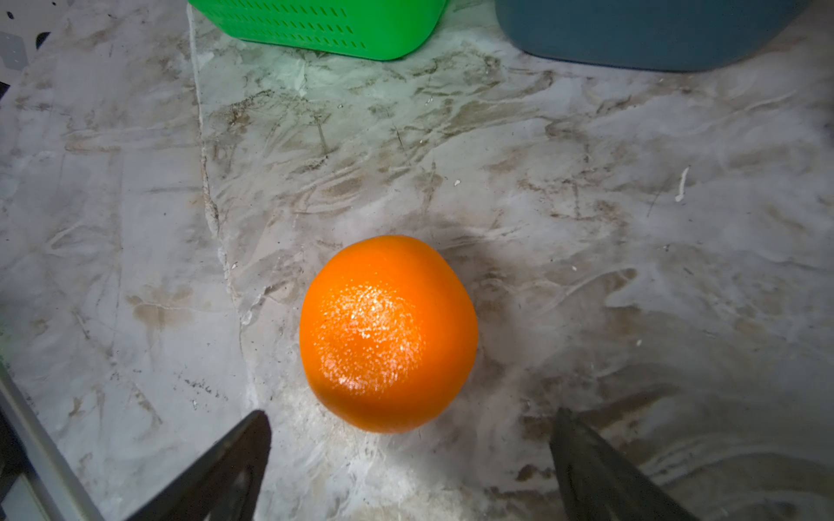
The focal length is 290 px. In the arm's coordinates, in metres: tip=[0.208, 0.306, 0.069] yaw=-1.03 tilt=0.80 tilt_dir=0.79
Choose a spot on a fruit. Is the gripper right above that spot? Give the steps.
Fruit: at (389, 322)
Where the gripper would land: (421, 417)
Error right in the picture ≈ -0.009 m
Error up in the picture ≈ 0.031 m
Picture right, in the arm's axes = (cos(yaw), sin(yaw)) = (cos(-1.03), sin(-1.03)) = (0.515, -0.857)
Picture up, in the arm's axes = (-sin(yaw), cos(yaw)) = (0.857, 0.515)
Move = error right × picture right + error up × picture up = -0.009 × (0.515, -0.857) + 0.031 × (0.857, 0.515) = (0.022, 0.024) m
Target = tip + move = (0.208, 0.306) + (0.022, 0.024) = (0.230, 0.330) m
Distance to move = √(0.022² + 0.024²) = 0.033 m
Lined up (within 0.02 m)? 0.033 ≥ 0.02, so no
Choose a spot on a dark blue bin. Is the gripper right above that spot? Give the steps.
Dark blue bin: at (658, 35)
Where the gripper would land: (421, 417)
Error right in the picture ≈ 0.115 m
Error up in the picture ≈ 0.158 m
Picture right, in the arm's axes = (cos(yaw), sin(yaw)) = (cos(-1.03), sin(-1.03)) = (0.515, -0.857)
Picture up, in the arm's axes = (-sin(yaw), cos(yaw)) = (0.857, 0.515)
Move = error right × picture right + error up × picture up = 0.115 × (0.515, -0.857) + 0.158 × (0.857, 0.515) = (0.195, -0.017) m
Target = tip + move = (0.208, 0.306) + (0.195, -0.017) = (0.403, 0.289) m
Distance to move = √(0.195² + (-0.017)²) = 0.196 m
Lined up (within 0.02 m)? 0.196 ≥ 0.02, so no
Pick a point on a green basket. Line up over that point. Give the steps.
Green basket: at (378, 29)
Where the gripper would land: (421, 417)
Error right in the picture ≈ -0.026 m
Error up in the picture ≈ 0.194 m
Picture right, in the arm's axes = (cos(yaw), sin(yaw)) = (cos(-1.03), sin(-1.03)) = (0.515, -0.857)
Picture up, in the arm's axes = (-sin(yaw), cos(yaw)) = (0.857, 0.515)
Move = error right × picture right + error up × picture up = -0.026 × (0.515, -0.857) + 0.194 × (0.857, 0.515) = (0.153, 0.122) m
Target = tip + move = (0.208, 0.306) + (0.153, 0.122) = (0.361, 0.428) m
Distance to move = √(0.153² + 0.122²) = 0.196 m
Lined up to begin with (within 0.02 m)? 0.196 ≥ 0.02, so no
